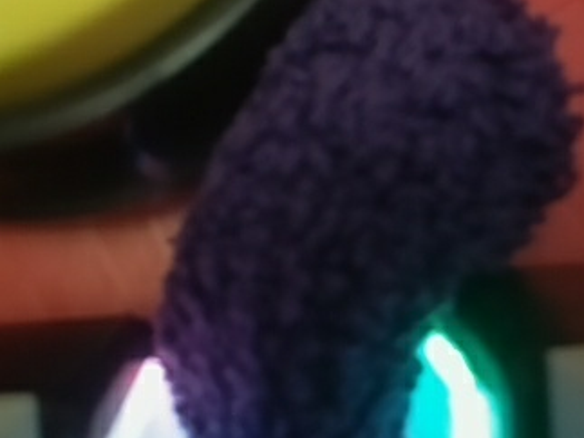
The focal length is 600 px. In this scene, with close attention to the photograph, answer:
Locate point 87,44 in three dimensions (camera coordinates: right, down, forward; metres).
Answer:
(-0.018, -0.015, 0.050)

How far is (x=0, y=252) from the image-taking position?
7.8cm

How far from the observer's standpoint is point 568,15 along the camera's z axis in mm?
72

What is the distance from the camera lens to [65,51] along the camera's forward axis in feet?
0.163

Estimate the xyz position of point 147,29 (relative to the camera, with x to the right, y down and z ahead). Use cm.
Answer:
(-1.3, -1.7, 5.2)

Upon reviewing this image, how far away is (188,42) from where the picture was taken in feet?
0.177

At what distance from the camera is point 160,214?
7.6 cm

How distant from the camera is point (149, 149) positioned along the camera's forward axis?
0.065m

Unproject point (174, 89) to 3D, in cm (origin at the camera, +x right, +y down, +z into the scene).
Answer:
(-1.1, -1.2, 5.7)

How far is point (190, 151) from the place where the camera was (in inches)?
2.57

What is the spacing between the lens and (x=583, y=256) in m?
0.072

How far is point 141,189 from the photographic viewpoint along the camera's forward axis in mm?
68
